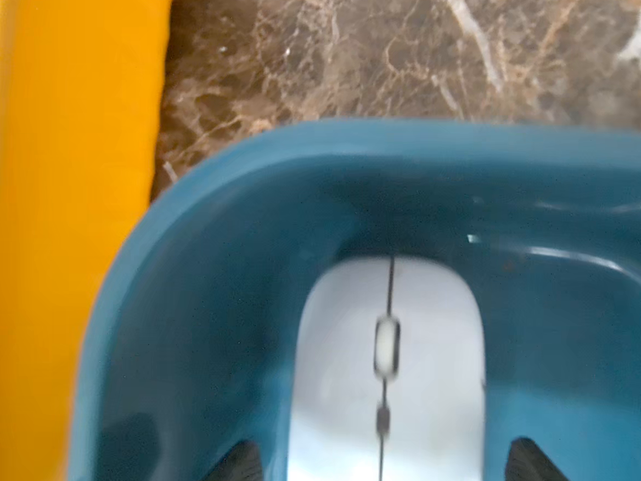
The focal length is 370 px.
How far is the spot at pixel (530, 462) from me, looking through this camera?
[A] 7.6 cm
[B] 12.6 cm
[A]
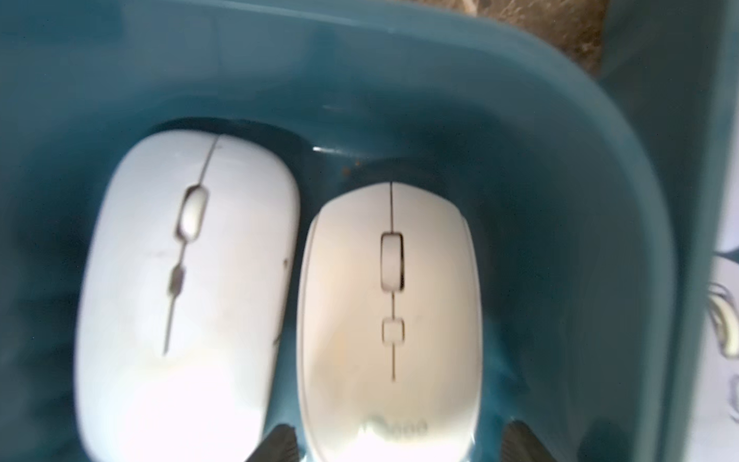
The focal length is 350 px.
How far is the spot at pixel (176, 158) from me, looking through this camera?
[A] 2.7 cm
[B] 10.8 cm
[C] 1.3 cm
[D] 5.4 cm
[B]
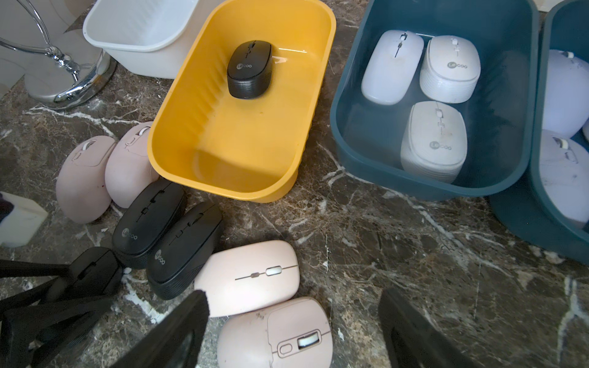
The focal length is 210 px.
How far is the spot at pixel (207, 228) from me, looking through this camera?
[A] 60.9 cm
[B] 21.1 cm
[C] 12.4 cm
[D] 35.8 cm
[B]
